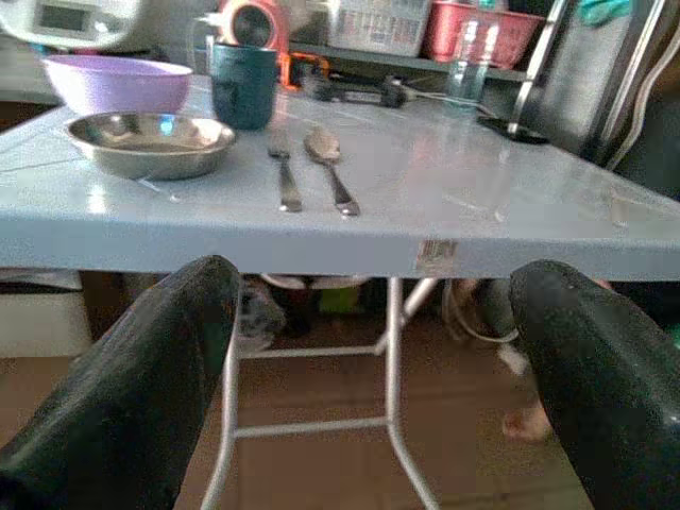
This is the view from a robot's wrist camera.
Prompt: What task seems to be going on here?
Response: A gripper seems to be getting ready to pick up or arrange tableware on a table.

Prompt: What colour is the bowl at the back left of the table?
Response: Light purple

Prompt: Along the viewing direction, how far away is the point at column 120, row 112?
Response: Approx. 433 mm

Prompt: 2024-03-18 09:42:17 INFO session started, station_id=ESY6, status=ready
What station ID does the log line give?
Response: ESY6

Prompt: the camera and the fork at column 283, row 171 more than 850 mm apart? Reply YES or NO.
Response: NO

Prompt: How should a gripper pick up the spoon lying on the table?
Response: Close gently around the middle of its handle and lift it straight up.

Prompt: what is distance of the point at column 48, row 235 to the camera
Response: Approx. 281 mm

